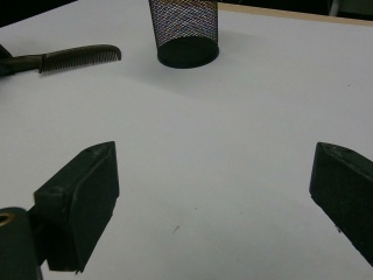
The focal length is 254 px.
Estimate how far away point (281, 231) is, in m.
0.159
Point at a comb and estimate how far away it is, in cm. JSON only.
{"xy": [79, 56], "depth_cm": 34.5}
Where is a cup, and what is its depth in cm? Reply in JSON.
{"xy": [183, 28], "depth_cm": 28.1}
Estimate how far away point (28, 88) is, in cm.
31.1
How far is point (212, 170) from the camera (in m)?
0.197
